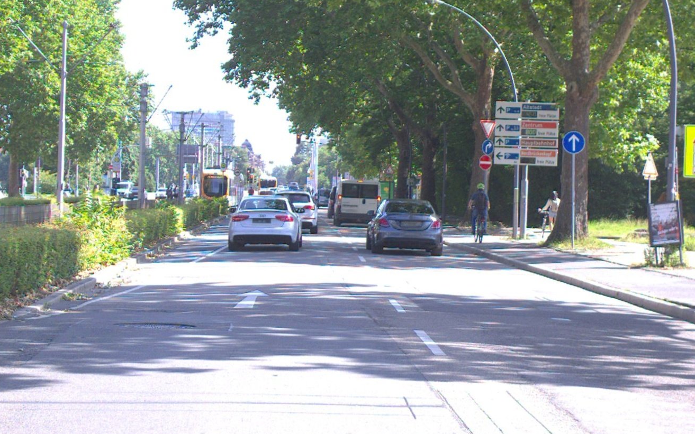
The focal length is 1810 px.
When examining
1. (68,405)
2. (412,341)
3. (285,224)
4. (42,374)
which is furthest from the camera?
(285,224)

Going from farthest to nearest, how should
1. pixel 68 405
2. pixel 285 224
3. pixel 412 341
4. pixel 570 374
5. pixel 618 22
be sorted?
pixel 618 22 → pixel 285 224 → pixel 412 341 → pixel 570 374 → pixel 68 405

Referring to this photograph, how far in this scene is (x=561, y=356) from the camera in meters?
17.0

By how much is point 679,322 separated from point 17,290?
8.28 m

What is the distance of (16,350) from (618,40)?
45.9 meters

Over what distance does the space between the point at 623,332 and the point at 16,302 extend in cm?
689

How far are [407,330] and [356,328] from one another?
553mm

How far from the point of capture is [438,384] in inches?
546

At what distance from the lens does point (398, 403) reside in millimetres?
12573

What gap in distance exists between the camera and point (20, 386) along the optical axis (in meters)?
13.0

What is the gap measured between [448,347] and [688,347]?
3.35 metres

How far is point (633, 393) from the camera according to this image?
1392 cm

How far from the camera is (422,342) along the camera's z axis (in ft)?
57.0

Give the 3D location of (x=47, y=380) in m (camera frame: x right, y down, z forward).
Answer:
(-2.23, 1.21, 13.41)

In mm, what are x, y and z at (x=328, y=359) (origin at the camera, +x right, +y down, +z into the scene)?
(-158, 1201, 15356)

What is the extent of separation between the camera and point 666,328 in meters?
21.8

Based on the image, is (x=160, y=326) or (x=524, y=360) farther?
(x=160, y=326)

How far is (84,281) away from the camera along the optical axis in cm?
2647

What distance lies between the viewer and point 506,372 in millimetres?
14929

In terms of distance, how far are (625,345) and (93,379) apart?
281 inches

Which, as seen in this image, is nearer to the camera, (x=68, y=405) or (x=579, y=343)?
(x=68, y=405)

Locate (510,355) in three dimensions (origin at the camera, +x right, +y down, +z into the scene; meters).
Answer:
(1.48, 1.25, 16.56)

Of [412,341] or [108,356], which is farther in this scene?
[412,341]
